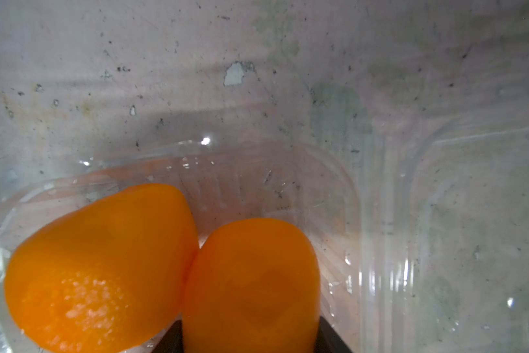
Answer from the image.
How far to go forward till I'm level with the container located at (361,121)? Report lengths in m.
Looks like 0.070 meters.

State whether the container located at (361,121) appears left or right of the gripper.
Hmm, right.

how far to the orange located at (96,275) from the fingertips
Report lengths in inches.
Distance is 2.4 inches.

